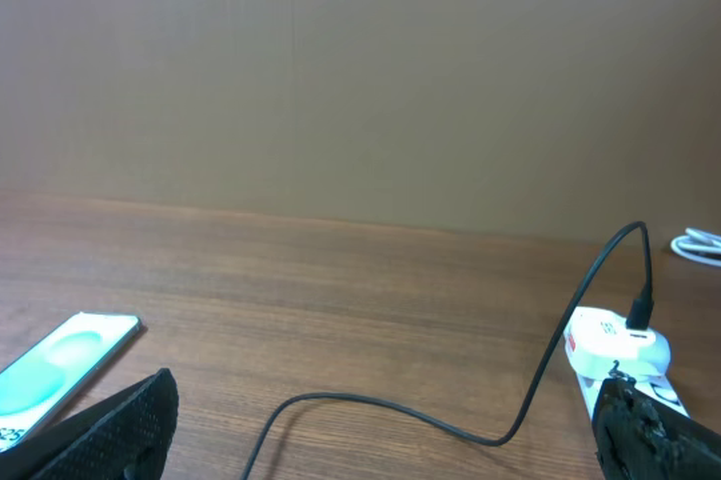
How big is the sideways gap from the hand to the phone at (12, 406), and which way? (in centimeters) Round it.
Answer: Estimate: 27 centimeters left.
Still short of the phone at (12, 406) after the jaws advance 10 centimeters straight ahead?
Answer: yes
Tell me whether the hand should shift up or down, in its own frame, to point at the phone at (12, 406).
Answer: It's down in the gripper's frame.
